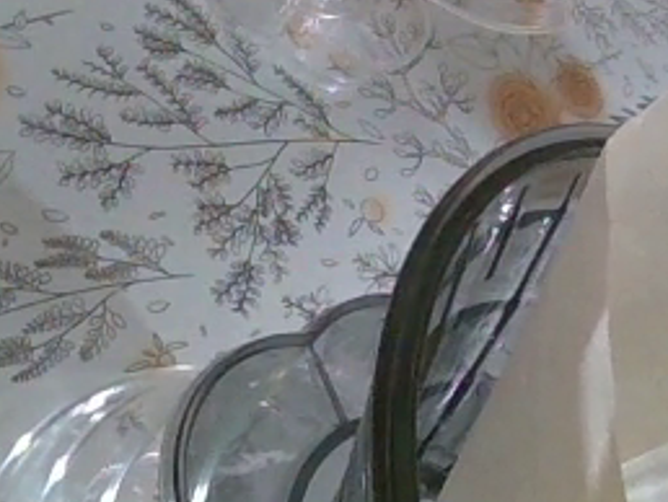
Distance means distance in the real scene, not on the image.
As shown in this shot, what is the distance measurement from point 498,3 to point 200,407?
0.29 metres

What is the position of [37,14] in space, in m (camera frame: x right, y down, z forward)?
(-0.084, -0.068, 0.298)

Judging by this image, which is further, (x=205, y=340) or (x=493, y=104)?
(x=493, y=104)

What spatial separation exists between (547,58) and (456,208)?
1.045 feet

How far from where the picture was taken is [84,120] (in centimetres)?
29.6

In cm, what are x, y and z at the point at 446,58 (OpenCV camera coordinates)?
(4.4, -7.5, 38.8)

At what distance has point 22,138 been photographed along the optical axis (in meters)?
0.28

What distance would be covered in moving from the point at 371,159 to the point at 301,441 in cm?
18.0

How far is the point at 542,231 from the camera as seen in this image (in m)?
0.15

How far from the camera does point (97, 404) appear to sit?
0.27 metres

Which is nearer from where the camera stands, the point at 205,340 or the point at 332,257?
the point at 205,340

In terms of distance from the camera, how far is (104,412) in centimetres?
27.2

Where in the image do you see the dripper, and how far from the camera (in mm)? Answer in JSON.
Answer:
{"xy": [407, 492], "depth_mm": 106}

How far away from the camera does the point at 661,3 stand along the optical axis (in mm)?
488

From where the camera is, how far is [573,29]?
440mm

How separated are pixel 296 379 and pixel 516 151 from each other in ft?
0.24

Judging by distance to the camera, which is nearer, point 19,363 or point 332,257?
point 19,363

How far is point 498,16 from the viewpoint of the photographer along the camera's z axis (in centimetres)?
41.1
